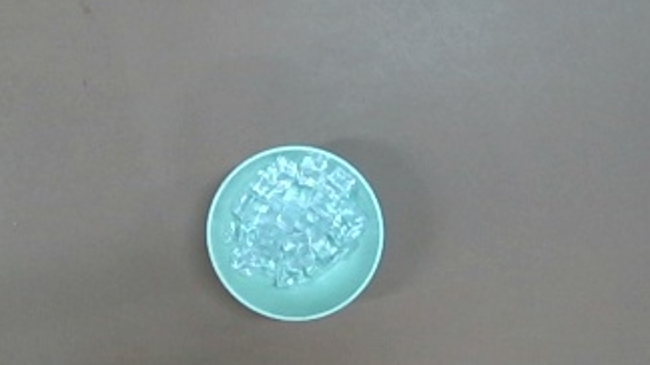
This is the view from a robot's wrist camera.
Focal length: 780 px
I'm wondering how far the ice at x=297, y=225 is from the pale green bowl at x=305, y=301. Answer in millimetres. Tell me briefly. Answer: approx 60 mm
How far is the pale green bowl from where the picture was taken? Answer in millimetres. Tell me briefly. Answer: Approximately 611 mm.
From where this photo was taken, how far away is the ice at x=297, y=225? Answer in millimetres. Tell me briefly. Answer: About 616 mm from the camera.
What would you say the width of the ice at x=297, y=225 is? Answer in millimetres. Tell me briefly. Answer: Around 92 mm across.
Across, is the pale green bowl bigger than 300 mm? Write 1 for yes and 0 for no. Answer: 0
